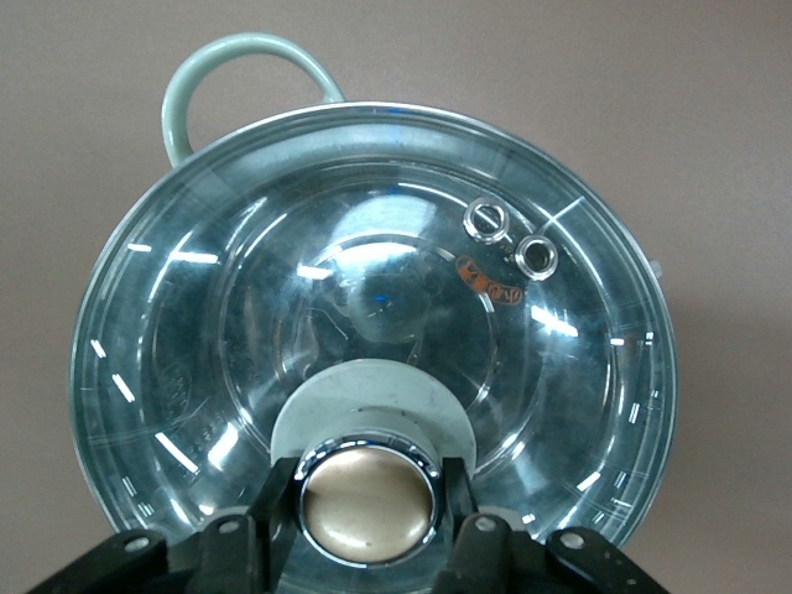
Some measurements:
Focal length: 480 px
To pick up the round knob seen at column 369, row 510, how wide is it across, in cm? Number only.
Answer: 3.8
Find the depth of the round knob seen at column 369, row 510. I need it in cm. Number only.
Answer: 13.8
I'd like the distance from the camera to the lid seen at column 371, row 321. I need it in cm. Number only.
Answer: 20.5
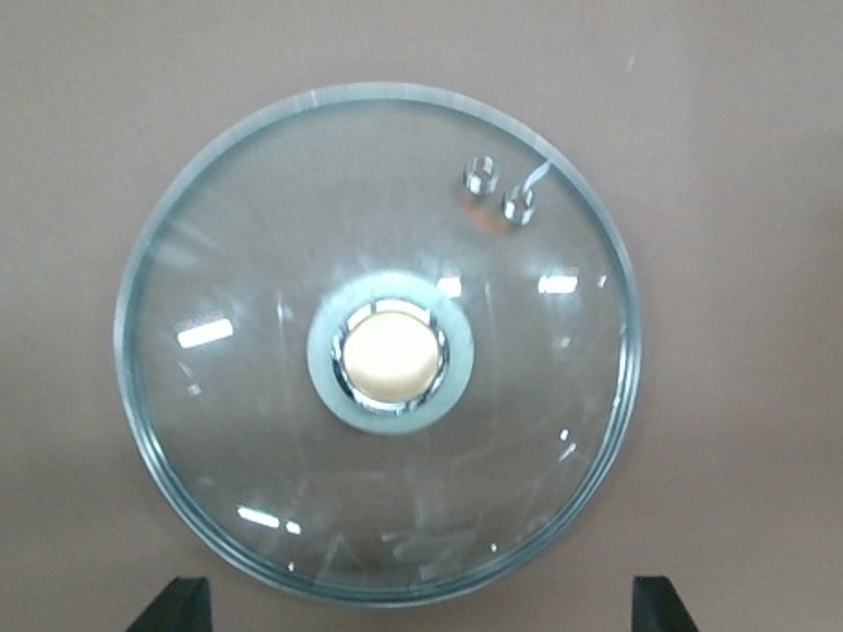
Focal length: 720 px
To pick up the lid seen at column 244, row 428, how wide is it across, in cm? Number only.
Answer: 24.1
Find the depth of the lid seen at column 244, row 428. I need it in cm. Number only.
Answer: 32.6
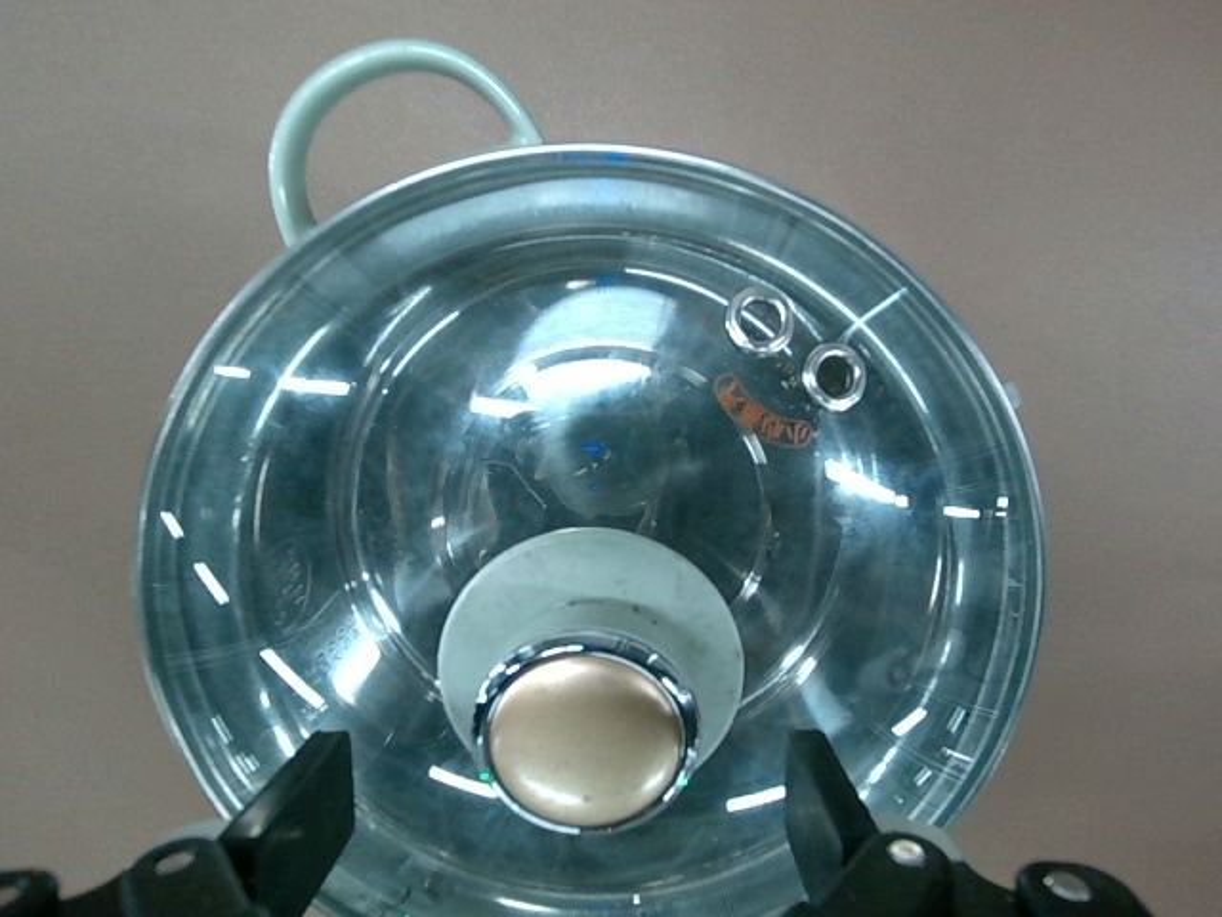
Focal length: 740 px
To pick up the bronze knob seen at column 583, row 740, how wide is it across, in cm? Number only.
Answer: 4.0
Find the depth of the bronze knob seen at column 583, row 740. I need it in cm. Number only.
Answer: 14.3
